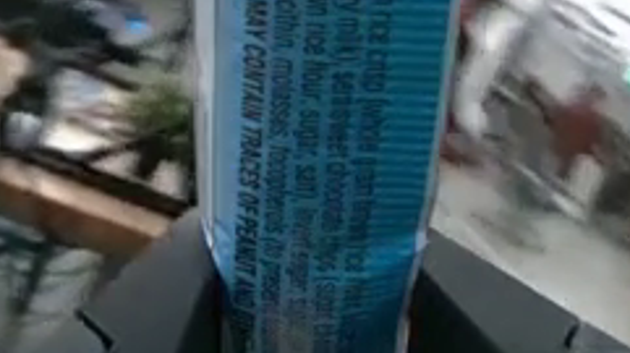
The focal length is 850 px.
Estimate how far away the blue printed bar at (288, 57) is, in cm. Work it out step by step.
Real span ~ 2.3 cm
Edges: (198, 47), (449, 76)
Apparent span = sqrt((449 - 198)**2 + (76 - 47)**2) = 253 px
Depth = focal length * real span / apparent span = 850 * 2.3 / 253 = 7.7 cm
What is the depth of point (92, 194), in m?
1.59
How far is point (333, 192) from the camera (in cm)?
8.0
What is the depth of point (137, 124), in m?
1.81
